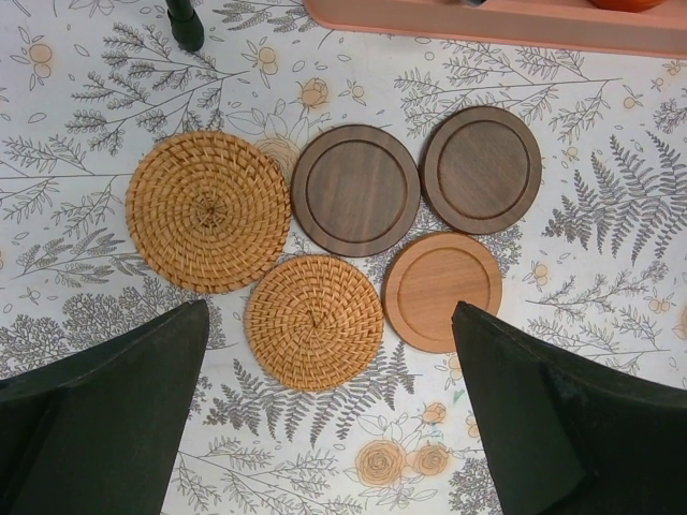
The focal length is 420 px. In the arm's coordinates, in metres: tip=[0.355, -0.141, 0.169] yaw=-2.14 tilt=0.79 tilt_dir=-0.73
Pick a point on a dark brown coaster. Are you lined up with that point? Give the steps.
Dark brown coaster: at (356, 181)
Spot straight below the gripper: (302, 267)
Offset right in the picture ≈ 0.037 m
Offset up in the picture ≈ 0.058 m
Picture right, in the arm's axes = (cos(yaw), sin(yaw)) = (cos(-2.14), sin(-2.14)) = (-0.539, -0.842)
Picture up, in the arm's axes = (-sin(yaw), cos(yaw)) = (0.842, -0.539)
Move = offset right * picture right + offset up * picture up = 0.037 * (-0.539, -0.842) + 0.058 * (0.842, -0.539) = (0.029, -0.062) m
Goal = tip + move = (0.355, -0.141) + (0.029, -0.062) = (0.384, -0.203) m
Length of the move = sqrt(0.029^2 + (-0.062)^2) = 0.068 m
Lined up (within 0.02 m)? 0.068 >= 0.02, so no
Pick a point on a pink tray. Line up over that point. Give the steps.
Pink tray: at (561, 24)
Spot straight below the gripper: (302, 267)
Offset right in the picture ≈ 0.164 m
Offset up in the picture ≈ 0.157 m
Picture right, in the arm's axes = (cos(yaw), sin(yaw)) = (cos(-2.14), sin(-2.14)) = (-0.539, -0.842)
Picture up, in the arm's axes = (-sin(yaw), cos(yaw)) = (0.842, -0.539)
Move = offset right * picture right + offset up * picture up = 0.164 * (-0.539, -0.842) + 0.157 * (0.842, -0.539) = (0.044, -0.223) m
Goal = tip + move = (0.355, -0.141) + (0.044, -0.223) = (0.399, -0.364) m
Length of the move = sqrt(0.044^2 + (-0.223)^2) = 0.227 m
Already lined up (within 0.02 m)? 0.227 >= 0.02, so no
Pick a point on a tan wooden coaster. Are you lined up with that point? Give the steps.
Tan wooden coaster: at (444, 268)
Spot straight below the gripper: (302, 267)
Offset right in the picture ≈ 0.101 m
Offset up in the picture ≈ -0.003 m
Picture right, in the arm's axes = (cos(yaw), sin(yaw)) = (cos(-2.14), sin(-2.14)) = (-0.539, -0.842)
Picture up, in the arm's axes = (-sin(yaw), cos(yaw)) = (0.842, -0.539)
Move = offset right * picture right + offset up * picture up = 0.101 * (-0.539, -0.842) + (-0.003) * (0.842, -0.539) = (-0.057, -0.083) m
Goal = tip + move = (0.355, -0.141) + (-0.057, -0.083) = (0.298, -0.224) m
Length of the move = sqrt((-0.057)^2 + (-0.083)^2) = 0.101 m
Lined up (within 0.02 m)? 0.101 >= 0.02, so no
